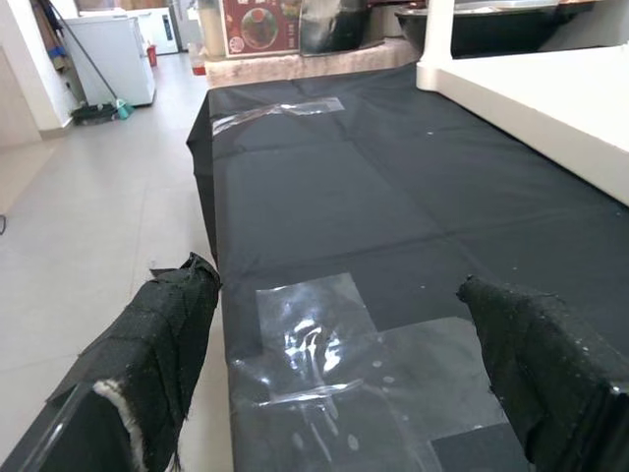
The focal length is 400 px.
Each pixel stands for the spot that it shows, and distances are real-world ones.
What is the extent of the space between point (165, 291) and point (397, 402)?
12.5 centimetres

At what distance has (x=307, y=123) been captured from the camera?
1.536 feet

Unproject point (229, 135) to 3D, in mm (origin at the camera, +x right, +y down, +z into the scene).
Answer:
(-97, -112, 442)

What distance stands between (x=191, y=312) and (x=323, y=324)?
0.134 m

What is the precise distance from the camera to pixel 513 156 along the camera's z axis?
0.371 meters

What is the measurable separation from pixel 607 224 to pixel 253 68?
0.838 meters

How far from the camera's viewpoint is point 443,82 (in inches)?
21.42

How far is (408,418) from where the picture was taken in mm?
163

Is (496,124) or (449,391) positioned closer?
(449,391)

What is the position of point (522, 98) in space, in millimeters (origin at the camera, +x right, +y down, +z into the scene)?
(202, -135, 391)

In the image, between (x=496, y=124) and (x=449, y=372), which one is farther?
(x=496, y=124)

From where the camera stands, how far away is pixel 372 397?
17.2 centimetres

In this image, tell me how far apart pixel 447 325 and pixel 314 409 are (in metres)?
0.081

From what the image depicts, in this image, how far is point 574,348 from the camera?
6.5cm

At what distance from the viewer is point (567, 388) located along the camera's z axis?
0.065m

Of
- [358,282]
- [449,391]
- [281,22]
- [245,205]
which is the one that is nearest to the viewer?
[449,391]

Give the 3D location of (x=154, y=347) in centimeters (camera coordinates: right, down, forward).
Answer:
(-2.7, 1.9, 6.7)

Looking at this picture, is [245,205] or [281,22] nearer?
[245,205]

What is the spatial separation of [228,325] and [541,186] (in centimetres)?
26.7

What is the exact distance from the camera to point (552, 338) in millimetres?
69

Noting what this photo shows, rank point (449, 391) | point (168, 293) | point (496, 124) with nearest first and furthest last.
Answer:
point (168, 293)
point (449, 391)
point (496, 124)

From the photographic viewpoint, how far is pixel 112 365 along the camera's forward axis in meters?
0.061

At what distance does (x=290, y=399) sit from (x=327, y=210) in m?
0.160
